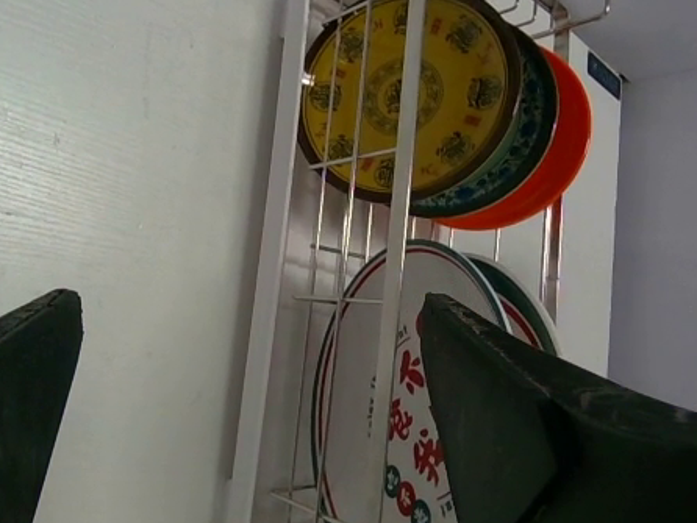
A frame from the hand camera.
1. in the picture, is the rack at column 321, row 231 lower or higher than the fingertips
higher
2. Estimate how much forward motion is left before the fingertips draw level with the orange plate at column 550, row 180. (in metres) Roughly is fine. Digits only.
0.22
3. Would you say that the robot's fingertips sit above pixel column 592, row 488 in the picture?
yes
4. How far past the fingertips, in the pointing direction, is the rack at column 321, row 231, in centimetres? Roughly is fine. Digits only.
22
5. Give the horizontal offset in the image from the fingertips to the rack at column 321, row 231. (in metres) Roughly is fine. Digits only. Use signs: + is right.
0.04
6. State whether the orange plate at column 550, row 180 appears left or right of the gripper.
right
